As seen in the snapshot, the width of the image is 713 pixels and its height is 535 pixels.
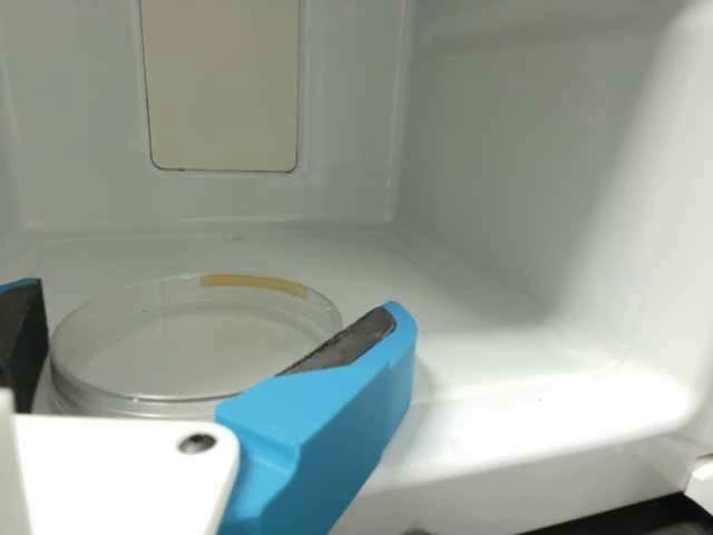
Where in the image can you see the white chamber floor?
[490, 323]

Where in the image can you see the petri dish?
(168, 334)

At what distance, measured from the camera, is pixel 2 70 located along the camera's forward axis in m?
0.229
